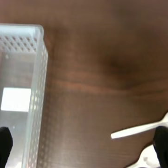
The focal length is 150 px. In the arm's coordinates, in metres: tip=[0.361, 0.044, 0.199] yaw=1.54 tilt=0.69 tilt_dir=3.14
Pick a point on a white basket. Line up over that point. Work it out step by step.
White basket: pixel (41, 88)
Spot straight below the gripper: (82, 128)
Gap right in the image ≈ -0.076 m
Gap up in the image ≈ 0.072 m
Image right, in the arm's axes = (cos(yaw), sin(yaw)) = (cos(1.54), sin(1.54)) = (0.031, 1.000)
Image up, in the arm's axes = (-sin(yaw), cos(yaw)) = (-1.000, 0.031)
Move = gap right · image right + gap up · image up = -0.076 · (0.031, 1.000) + 0.072 · (-1.000, 0.031) = (-0.074, -0.074) m
Target = tip + move = (0.361, 0.044) + (-0.074, -0.074) = (0.287, -0.030) m
Distance to move = √((-0.074)² + (-0.074)²) = 0.105 m
Lined up before moving (within 0.02 m)? 0.105 ≥ 0.02, so no
